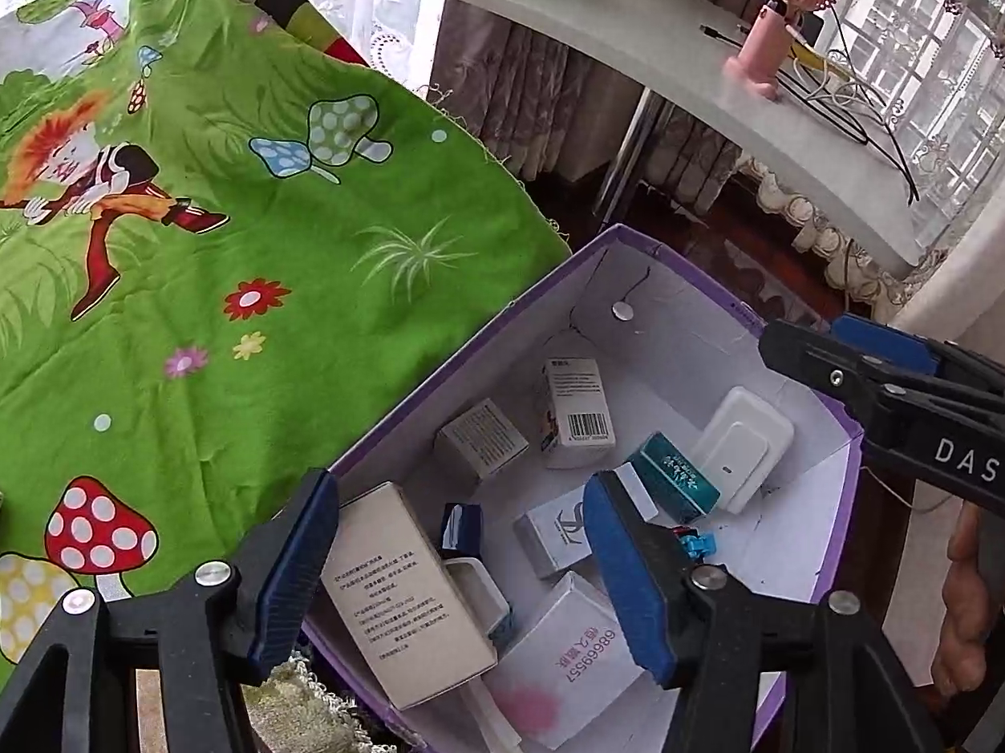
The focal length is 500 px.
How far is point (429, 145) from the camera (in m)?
0.309
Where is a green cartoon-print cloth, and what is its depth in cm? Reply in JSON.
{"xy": [143, 251], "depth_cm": 26.0}
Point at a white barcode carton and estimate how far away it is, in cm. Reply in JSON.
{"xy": [576, 424], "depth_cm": 31.1}
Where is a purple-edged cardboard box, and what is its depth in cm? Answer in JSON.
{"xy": [669, 362], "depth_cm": 36.3}
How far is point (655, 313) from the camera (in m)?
0.349
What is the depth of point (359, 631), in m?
0.185
